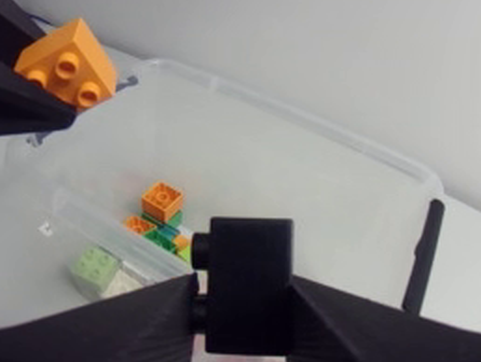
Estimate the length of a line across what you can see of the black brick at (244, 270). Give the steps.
Actual span ≈ 3.3 cm
Opposite edges: (244, 219), (244, 353)
Span in pixels = 353 - 219 = 134 px
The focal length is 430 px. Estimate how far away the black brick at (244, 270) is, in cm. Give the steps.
Distance from the camera = focal length * actual span / span in pixels = 430 * 3.3 / 134 = 10.6 cm
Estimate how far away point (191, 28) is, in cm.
67.9
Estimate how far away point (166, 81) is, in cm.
38.6
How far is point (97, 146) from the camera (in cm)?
35.8
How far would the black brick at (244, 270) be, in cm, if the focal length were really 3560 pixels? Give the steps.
Distance from the camera = focal length * actual span / span in pixels = 3560 * 3.3 / 134 = 87.7 cm
